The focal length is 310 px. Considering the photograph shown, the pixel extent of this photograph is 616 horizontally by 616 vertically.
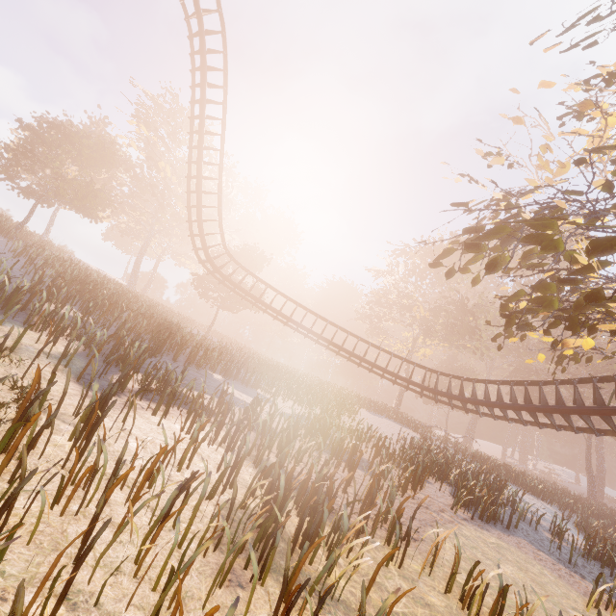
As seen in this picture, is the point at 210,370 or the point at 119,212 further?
the point at 119,212

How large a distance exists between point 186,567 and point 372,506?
451cm

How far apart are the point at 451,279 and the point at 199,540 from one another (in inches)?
1655

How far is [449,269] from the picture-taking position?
9.98 meters

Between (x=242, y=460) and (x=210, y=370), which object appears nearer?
(x=242, y=460)

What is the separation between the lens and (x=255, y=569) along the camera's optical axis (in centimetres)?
352

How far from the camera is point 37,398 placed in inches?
177

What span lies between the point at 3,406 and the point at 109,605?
3895mm

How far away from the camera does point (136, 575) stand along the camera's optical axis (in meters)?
3.53

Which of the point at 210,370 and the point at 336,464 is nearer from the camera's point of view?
the point at 336,464

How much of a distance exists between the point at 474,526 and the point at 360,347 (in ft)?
186

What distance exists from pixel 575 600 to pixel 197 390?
41.8ft

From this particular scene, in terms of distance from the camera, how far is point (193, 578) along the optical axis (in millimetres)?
3873

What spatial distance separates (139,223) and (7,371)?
4327 centimetres

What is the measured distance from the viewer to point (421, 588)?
5.79 m

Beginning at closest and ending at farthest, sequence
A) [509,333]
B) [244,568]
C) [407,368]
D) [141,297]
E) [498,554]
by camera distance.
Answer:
[244,568], [498,554], [509,333], [141,297], [407,368]

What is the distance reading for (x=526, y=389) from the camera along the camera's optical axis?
51.1 ft

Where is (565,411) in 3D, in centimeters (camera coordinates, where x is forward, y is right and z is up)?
(1302, 1088, -437)

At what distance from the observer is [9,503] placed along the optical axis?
2924 millimetres

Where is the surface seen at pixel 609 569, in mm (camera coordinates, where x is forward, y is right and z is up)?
(12789, 12529, -10851)

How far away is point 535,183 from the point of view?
26.5 feet

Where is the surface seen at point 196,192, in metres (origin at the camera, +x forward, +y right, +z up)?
(19.30, -6.96, 7.27)

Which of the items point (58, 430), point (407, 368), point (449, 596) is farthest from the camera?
point (407, 368)
